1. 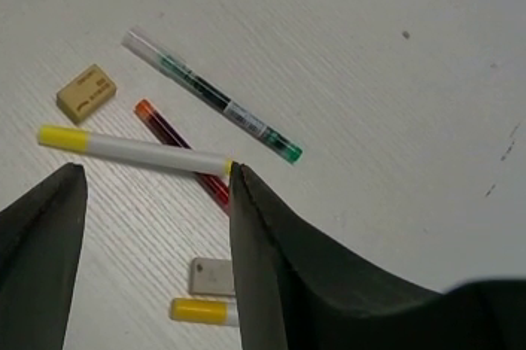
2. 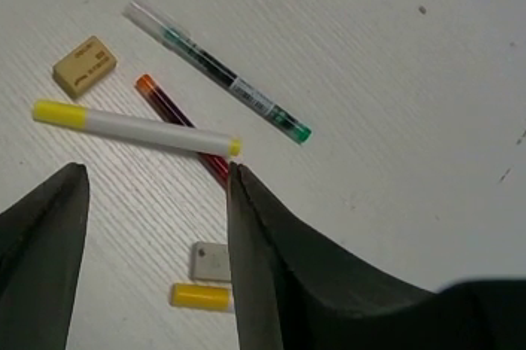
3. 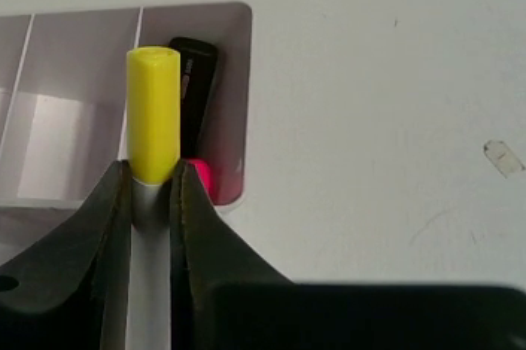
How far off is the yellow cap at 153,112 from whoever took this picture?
about 13.1 cm
